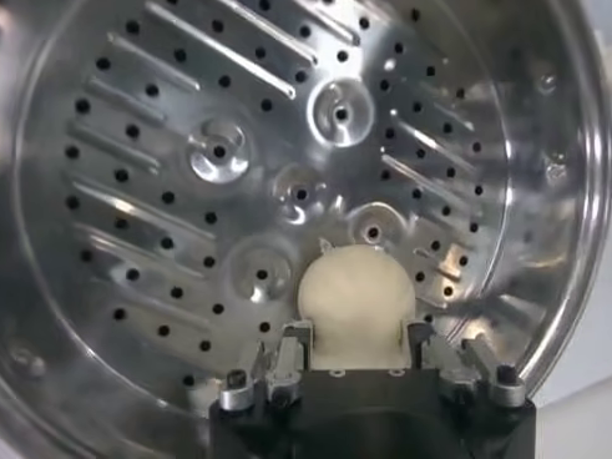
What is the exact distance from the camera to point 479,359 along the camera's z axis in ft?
0.533

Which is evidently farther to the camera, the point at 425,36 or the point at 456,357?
the point at 425,36

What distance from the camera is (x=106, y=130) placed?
0.713ft

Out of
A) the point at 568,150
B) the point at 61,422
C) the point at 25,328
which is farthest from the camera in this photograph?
the point at 568,150

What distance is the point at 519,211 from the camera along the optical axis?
10.13 inches

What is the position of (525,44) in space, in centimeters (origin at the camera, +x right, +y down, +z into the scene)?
(11.9, -10.1, 21.5)

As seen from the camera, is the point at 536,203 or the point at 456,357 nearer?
the point at 456,357

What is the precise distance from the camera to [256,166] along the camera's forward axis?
0.236 metres

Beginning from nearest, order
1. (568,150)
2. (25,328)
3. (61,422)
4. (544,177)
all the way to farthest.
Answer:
1. (61,422)
2. (25,328)
3. (568,150)
4. (544,177)

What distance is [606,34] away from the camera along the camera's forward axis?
1.425 ft

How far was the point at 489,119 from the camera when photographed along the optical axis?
0.257 metres

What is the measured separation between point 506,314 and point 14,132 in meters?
0.281

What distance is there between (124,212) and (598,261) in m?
0.254

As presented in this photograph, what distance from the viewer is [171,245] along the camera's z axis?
0.766 feet

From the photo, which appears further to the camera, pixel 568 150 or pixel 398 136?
pixel 398 136

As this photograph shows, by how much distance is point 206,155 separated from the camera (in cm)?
22.9

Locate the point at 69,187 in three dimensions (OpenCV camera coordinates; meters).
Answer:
(-0.120, -0.021, 0.218)

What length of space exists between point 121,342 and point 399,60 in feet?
0.740

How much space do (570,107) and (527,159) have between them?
45 millimetres

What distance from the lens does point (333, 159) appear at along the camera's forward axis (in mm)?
245

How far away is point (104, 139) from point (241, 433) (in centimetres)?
16.2

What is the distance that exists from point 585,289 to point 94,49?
0.919 ft

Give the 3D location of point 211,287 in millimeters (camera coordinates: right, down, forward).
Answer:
(-54, 34, 241)
